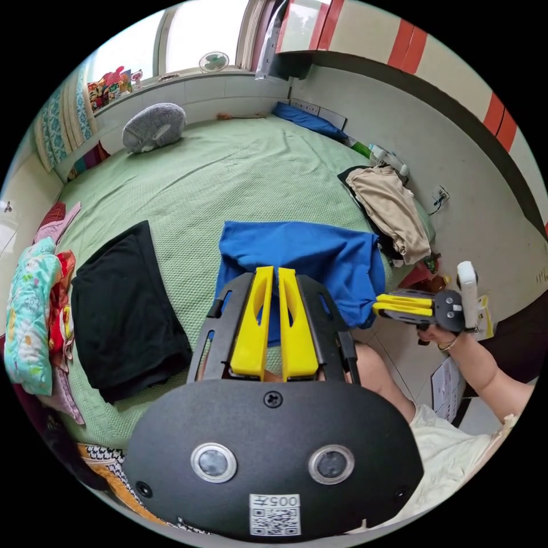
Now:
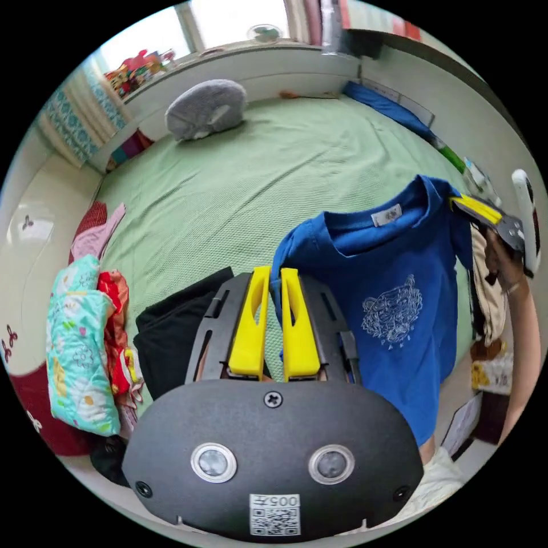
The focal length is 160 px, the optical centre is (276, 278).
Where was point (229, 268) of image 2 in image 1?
[146, 221]
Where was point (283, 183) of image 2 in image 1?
[196, 173]
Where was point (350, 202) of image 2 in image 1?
[243, 178]
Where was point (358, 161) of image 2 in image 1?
[259, 156]
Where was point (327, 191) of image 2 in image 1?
[226, 174]
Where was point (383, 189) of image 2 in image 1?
[274, 169]
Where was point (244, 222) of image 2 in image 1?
[163, 197]
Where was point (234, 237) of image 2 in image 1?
[155, 207]
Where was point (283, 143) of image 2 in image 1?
[205, 151]
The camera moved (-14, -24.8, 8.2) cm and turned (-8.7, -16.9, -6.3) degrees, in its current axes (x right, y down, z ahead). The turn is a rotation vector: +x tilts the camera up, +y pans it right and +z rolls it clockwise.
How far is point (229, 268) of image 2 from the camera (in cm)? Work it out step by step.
Same point in image 1: (146, 221)
Lens distortion: too large to triangulate
Estimated depth ~ 35.3 cm
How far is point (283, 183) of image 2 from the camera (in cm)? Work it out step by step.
Same point in image 1: (196, 173)
Lens distortion: too large to triangulate
Estimated depth ~ 44.6 cm
